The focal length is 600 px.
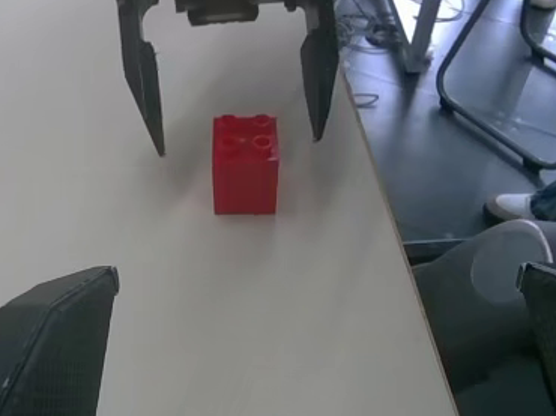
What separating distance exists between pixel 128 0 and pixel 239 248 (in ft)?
0.40

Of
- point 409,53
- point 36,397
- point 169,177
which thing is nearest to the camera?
point 36,397

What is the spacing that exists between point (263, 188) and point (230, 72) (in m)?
0.10

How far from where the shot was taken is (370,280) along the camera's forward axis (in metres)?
0.27

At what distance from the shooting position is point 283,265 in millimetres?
271

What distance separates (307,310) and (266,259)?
3.2 centimetres

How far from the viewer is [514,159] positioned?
1.22 m

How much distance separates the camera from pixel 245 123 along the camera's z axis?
0.28 metres

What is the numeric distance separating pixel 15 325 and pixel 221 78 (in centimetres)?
29.3

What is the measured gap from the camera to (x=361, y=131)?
1.081 feet

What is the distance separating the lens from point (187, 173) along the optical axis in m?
0.30

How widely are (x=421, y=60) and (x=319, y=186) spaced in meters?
1.17

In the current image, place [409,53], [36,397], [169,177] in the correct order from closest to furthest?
[36,397] < [169,177] < [409,53]

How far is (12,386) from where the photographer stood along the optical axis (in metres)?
0.06

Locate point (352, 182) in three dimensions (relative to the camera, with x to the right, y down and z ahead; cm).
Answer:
(3.7, -1.3, 30.5)

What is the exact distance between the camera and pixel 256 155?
272 millimetres

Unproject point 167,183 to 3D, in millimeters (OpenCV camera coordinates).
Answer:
(-56, -12, 300)

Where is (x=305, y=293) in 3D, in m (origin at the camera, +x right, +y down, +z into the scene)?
(0.012, 0.038, 0.261)

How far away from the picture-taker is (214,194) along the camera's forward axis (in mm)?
283

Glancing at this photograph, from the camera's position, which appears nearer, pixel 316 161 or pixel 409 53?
pixel 316 161

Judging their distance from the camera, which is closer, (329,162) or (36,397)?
(36,397)

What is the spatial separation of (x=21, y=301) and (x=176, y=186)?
224 millimetres
